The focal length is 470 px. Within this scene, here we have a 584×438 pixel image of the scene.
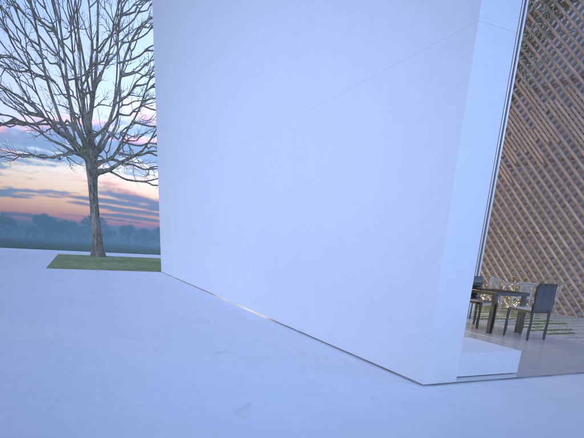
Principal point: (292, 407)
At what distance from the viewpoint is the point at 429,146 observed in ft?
6.52

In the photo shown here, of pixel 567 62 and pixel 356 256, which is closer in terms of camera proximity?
pixel 356 256

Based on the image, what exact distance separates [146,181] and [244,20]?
1060cm

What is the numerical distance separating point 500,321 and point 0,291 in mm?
4903

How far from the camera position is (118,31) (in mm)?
10227

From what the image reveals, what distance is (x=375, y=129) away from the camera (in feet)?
7.63

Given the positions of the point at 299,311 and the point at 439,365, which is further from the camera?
the point at 299,311

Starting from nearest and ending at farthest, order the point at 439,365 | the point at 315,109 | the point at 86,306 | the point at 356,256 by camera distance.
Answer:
the point at 439,365, the point at 356,256, the point at 315,109, the point at 86,306

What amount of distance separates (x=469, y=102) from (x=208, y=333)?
6.34 ft

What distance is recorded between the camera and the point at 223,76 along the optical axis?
14.5ft

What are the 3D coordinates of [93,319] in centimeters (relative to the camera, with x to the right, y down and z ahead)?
(-143, -63, 338)

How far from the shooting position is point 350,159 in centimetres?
256

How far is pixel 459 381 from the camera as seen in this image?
2.28 m

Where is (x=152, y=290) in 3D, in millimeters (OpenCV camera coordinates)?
(-1637, -1375, 5510)

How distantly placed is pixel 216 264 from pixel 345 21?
2967 mm

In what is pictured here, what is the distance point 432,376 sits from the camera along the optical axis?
2157 millimetres

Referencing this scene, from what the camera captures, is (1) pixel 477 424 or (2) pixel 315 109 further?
(2) pixel 315 109

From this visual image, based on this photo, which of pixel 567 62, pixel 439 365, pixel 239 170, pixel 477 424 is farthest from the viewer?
pixel 567 62

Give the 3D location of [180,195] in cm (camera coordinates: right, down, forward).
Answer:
(-157, -300, 662)

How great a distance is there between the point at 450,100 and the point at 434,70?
0.18 meters

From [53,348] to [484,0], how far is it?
7.87ft

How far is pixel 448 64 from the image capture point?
1.86 metres

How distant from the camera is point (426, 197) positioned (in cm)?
203
